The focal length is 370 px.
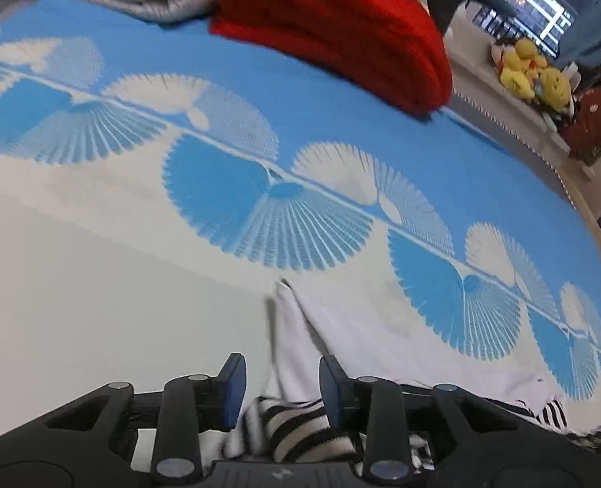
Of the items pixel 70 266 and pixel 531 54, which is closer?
pixel 70 266

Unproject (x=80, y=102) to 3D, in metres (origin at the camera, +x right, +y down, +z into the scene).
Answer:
(-0.281, -0.191, 0.383)

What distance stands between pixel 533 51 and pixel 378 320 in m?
1.48

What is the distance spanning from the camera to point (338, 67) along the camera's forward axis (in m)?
0.73

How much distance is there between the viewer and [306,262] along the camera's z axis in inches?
14.31

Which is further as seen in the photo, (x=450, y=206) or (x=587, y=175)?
(x=587, y=175)

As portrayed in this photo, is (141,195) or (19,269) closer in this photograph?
(19,269)

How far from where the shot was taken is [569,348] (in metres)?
0.50

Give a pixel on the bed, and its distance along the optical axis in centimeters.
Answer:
(50,266), 24.6 centimeters

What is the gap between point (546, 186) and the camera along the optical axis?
1.01 metres

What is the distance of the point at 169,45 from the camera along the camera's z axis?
0.57m

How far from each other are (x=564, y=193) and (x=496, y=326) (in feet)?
3.46

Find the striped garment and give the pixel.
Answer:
[294, 429]

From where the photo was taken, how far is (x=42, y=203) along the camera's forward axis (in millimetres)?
276

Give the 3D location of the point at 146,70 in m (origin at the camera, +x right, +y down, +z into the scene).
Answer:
(-0.235, -0.276, 0.484)

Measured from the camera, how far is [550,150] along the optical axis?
3.999ft

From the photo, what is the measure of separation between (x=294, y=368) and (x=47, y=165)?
12.54 inches

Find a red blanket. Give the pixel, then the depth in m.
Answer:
(334,31), 0.653 m

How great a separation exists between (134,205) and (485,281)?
478 millimetres

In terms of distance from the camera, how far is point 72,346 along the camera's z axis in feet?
0.71
